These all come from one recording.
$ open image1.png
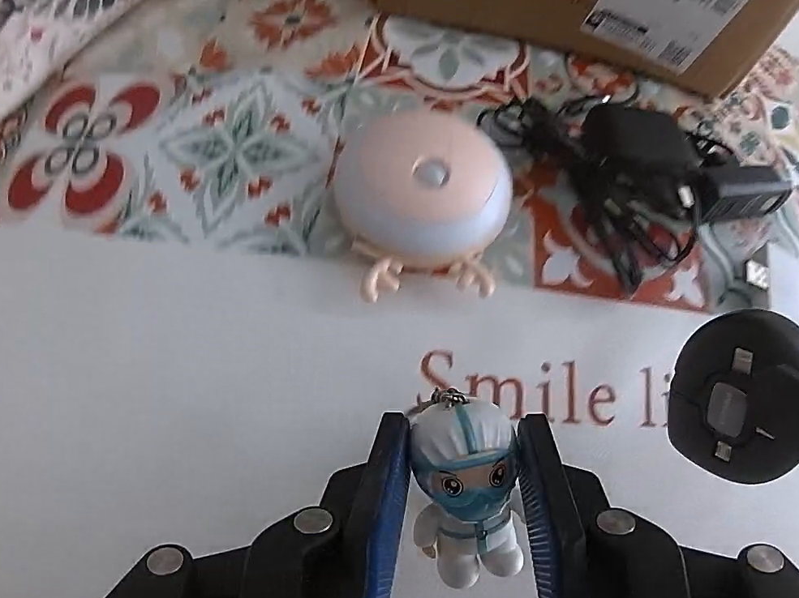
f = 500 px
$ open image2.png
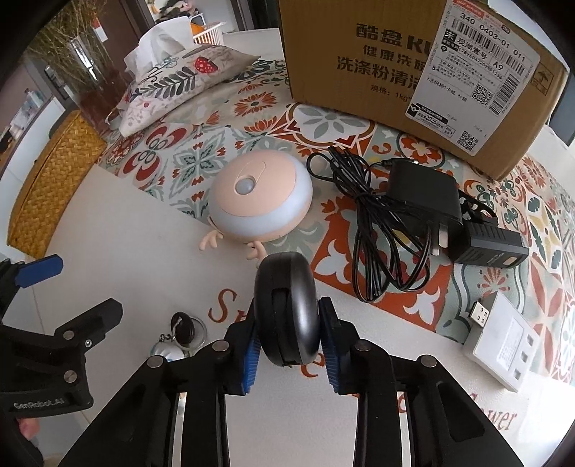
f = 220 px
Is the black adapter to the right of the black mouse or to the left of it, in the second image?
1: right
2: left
1: right
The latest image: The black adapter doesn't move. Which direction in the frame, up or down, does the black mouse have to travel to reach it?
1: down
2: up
2: up
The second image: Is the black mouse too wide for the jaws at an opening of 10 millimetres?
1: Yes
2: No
1: Yes
